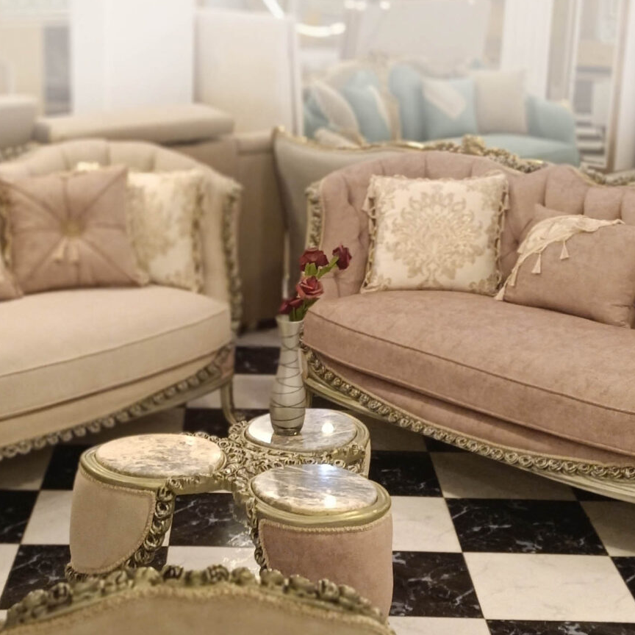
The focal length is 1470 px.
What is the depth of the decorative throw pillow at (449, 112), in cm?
905.7
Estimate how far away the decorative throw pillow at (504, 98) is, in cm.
875.0
